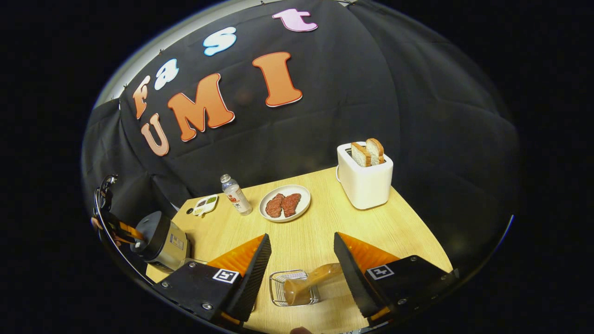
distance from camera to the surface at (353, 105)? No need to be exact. around 59 centimetres
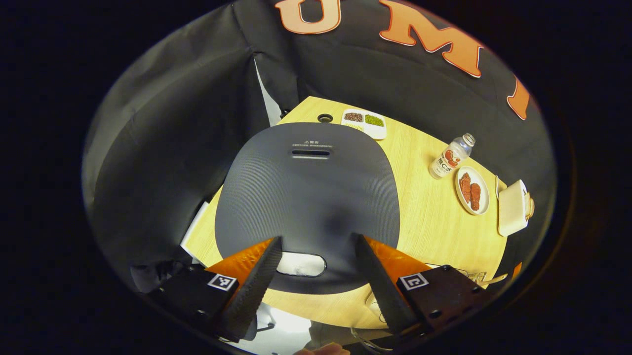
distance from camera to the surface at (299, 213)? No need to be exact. around 17 centimetres
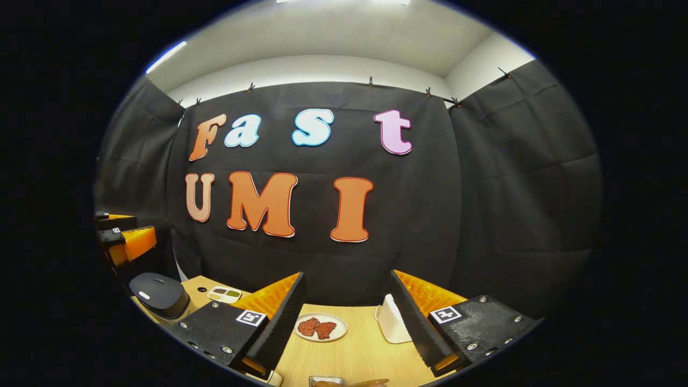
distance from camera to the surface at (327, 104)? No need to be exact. around 77 centimetres
